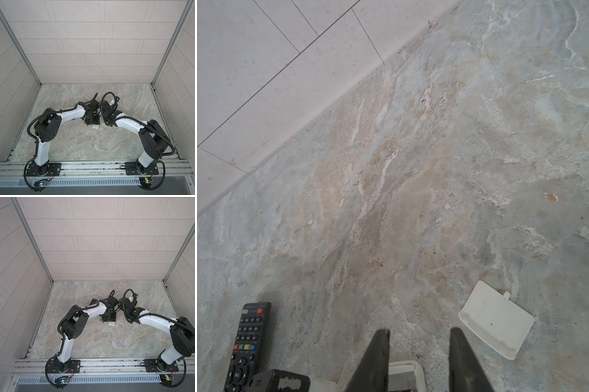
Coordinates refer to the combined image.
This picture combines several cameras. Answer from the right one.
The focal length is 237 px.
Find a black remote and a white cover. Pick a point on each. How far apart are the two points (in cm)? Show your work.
Black remote: at (249, 341), depth ≈ 27.8 cm
White cover: at (495, 320), depth ≈ 19.2 cm
Gap across the image ≈ 26.6 cm
Depth gap = 27.8 − 19.2 = 8.6 cm
Straight-line distance = √(gap across the image² + depth gap²) = √(26.6² + 8.6²) = 28.0 cm
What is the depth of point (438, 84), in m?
0.312
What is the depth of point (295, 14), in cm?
32.3
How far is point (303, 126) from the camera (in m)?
0.445
